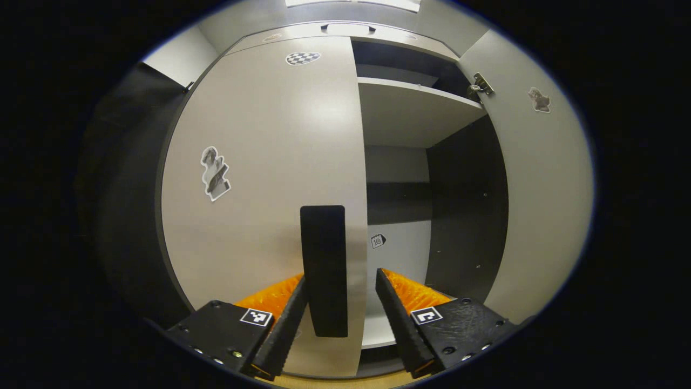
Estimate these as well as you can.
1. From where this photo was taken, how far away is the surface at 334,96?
14.7 cm
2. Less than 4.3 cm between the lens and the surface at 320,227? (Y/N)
N
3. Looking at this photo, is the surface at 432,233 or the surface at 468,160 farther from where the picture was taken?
The surface at 432,233
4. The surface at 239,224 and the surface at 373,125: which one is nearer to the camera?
The surface at 239,224
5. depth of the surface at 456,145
31.0 cm
